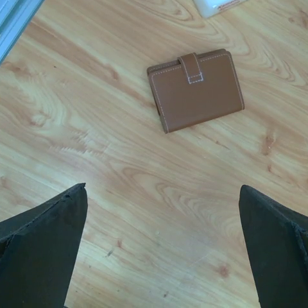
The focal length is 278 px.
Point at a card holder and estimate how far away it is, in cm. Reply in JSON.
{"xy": [195, 90], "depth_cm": 32.6}
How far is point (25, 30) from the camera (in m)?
0.316
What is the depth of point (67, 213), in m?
0.117
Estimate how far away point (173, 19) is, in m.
0.345
